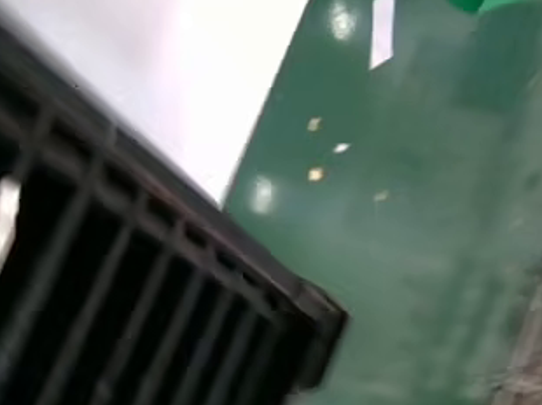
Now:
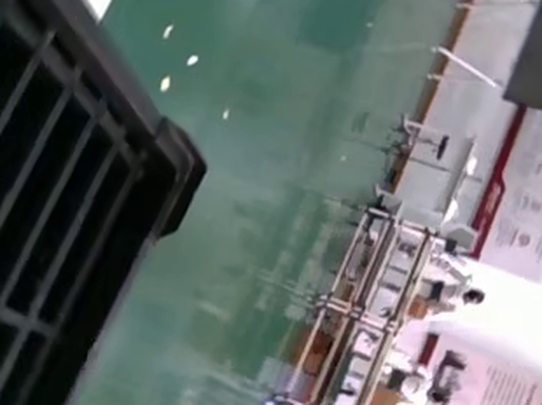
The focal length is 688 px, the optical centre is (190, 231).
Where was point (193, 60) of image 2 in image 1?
[342, 147]
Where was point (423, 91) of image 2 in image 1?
out of view
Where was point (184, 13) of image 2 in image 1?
[331, 104]
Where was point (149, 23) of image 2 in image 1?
[295, 120]
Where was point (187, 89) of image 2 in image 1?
[340, 178]
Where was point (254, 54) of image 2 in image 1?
[407, 130]
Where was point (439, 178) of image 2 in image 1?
out of view
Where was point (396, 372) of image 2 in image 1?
out of view
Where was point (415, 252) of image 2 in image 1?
out of view
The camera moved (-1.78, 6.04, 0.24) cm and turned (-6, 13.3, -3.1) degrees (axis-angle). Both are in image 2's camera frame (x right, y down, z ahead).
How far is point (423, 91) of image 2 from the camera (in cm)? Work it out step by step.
Match in image 1: out of view, so can't triangulate
Depth by eye ≈ 692.7 cm
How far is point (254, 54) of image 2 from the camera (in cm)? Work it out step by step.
Match in image 1: (407, 130)
Lens distortion: small
Without the rotation = (407, 130) rotated by (6, -13.3, 3.1) degrees = (250, 68)
Shift in y = 68 − 54 = 14 px
Pixels from centre = 68 − 231 = -163 px
Depth = (focal length × move down − pixels from centre × move ahead) ÷ shift = (688 × 6.04 − (-163) × 0.24) ÷ 14 = (4155.52 − (-39.12)) ÷ 14 = 4194.64 ÷ 14 = 299.6 cm
